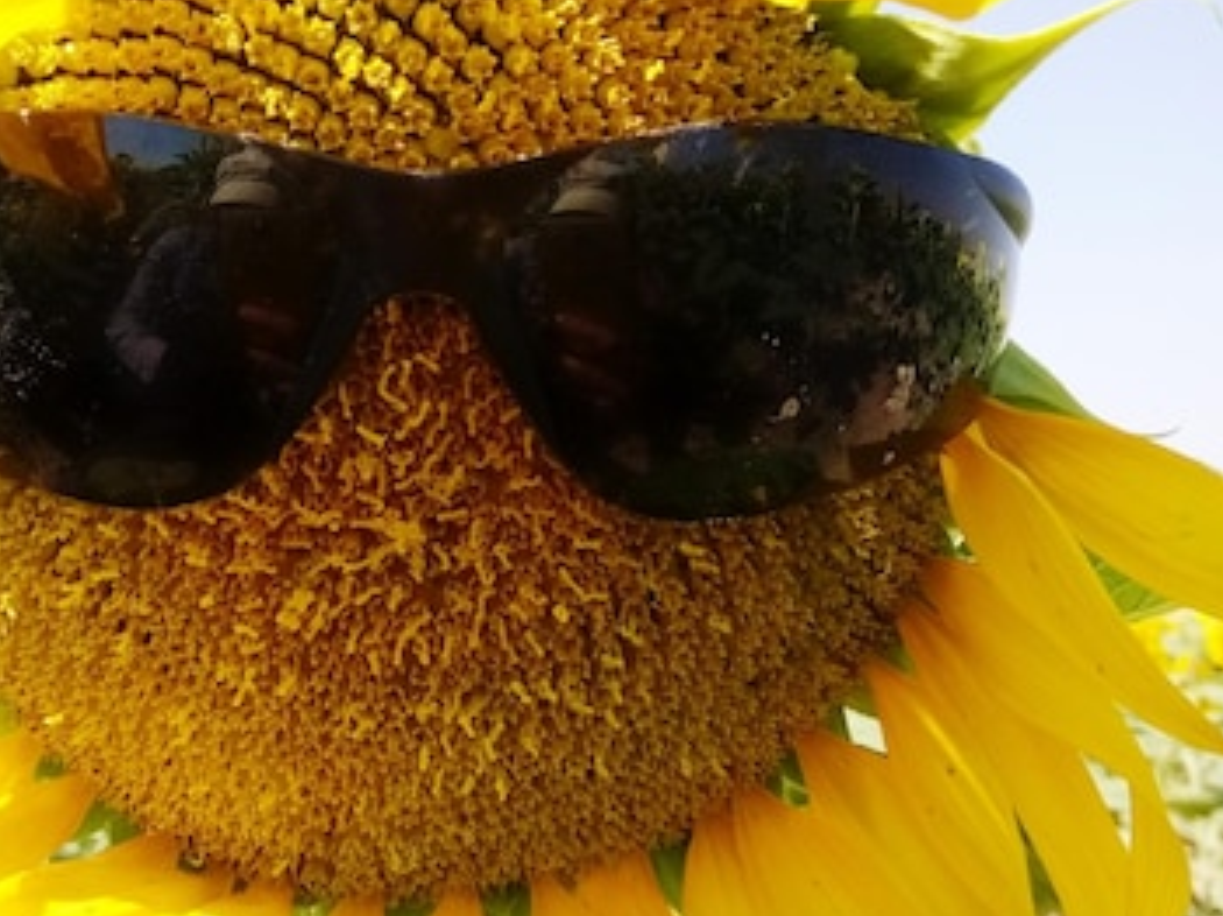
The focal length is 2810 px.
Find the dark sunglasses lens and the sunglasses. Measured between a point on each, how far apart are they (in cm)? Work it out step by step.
Dark sunglasses lens: pixel (753, 316), depth ≈ 33.2 cm
Sunglasses: pixel (546, 260), depth ≈ 32.9 cm
Difference across the image ≈ 2.5 cm
Depth difference = 33.2 - 32.9 = 0.3 cm
Distance = √(difference across the image² + depth difference²) = √(2.5² + 0.3²) = 2.5 cm
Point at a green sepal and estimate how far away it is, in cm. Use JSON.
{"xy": [952, 61], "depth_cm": 35.6}
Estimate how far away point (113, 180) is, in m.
0.33
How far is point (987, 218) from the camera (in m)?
0.34
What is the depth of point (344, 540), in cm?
34.3
